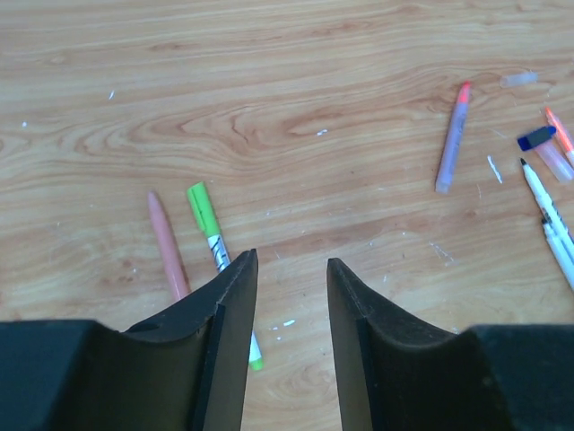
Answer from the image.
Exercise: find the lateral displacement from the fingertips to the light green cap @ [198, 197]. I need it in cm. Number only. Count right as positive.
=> -7.0
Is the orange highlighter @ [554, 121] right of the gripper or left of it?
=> right
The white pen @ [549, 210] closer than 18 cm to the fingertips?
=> no
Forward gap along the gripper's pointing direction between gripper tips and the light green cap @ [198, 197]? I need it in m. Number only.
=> 0.093
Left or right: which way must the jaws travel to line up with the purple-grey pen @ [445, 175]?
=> right
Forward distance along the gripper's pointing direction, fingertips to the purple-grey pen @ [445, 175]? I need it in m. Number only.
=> 0.132
